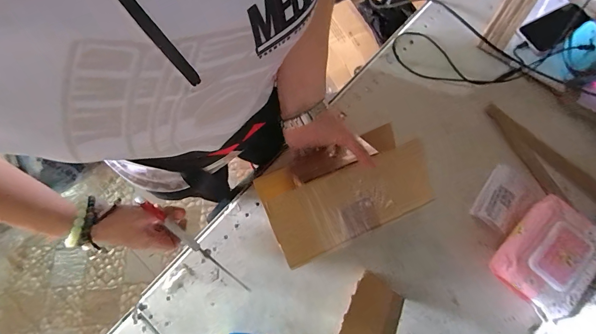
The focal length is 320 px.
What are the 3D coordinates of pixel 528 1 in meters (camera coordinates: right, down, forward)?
(0.497, -0.360, 0.718)

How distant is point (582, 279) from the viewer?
1.661ft

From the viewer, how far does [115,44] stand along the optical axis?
0.151 m

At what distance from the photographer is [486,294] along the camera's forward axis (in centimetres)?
54.1

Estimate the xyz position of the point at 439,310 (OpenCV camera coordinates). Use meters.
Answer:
(0.220, 0.225, 0.527)

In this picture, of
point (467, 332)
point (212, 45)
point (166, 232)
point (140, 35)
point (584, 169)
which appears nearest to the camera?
point (140, 35)

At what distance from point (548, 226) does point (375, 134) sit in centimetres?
30.5

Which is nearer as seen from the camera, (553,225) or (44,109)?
(44,109)

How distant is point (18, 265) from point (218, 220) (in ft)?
3.886

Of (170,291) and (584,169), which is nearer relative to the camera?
(170,291)

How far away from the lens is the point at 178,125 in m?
0.230

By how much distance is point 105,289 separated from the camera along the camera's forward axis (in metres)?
1.206

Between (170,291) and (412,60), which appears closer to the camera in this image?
(170,291)

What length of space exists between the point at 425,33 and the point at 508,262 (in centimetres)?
45.5

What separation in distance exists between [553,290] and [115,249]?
1353 mm

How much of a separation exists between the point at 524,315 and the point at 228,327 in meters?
0.460

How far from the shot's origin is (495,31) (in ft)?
2.298

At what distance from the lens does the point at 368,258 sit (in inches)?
21.27

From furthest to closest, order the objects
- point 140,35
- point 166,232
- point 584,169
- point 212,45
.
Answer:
point 584,169 → point 166,232 → point 212,45 → point 140,35

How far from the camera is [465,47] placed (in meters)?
0.667

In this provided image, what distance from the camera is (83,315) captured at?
1.180 m

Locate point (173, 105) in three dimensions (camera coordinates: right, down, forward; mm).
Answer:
(-80, -40, 200)

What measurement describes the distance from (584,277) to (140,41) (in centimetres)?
65.1
